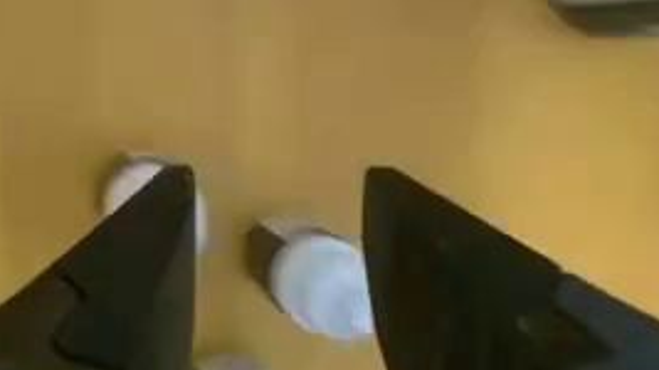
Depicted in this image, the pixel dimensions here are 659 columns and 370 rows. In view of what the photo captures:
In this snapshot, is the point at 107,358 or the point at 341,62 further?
the point at 341,62

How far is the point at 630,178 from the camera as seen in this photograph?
22.0cm

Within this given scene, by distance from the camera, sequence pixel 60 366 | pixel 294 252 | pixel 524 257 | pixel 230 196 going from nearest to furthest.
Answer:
pixel 60 366 → pixel 524 257 → pixel 294 252 → pixel 230 196

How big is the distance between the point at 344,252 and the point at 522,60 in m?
0.081

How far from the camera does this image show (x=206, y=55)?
17.6cm

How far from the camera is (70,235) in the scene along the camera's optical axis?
17.0 cm

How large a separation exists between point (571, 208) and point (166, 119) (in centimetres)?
10.5

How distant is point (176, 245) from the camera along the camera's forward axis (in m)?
0.085

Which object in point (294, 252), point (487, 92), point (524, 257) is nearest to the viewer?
point (524, 257)

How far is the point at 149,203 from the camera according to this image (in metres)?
0.091

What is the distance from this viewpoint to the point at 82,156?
0.553 ft

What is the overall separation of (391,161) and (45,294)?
13.4 centimetres

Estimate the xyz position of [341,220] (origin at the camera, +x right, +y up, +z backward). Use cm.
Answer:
(0.2, -0.8, -19.3)

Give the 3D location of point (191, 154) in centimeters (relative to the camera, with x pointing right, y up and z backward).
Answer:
(-3.1, 0.7, -17.7)

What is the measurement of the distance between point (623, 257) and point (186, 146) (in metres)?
0.118

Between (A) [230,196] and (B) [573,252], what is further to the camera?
(B) [573,252]

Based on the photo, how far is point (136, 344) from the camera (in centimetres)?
6.8

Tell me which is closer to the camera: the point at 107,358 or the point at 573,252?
the point at 107,358

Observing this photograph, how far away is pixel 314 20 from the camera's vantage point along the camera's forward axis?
0.184 meters

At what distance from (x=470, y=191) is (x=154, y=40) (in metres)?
0.085

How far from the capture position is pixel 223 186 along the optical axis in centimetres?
18.1

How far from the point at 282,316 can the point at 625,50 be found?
0.110 metres

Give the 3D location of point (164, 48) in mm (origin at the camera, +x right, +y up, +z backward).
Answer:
(-36, 30, -172)
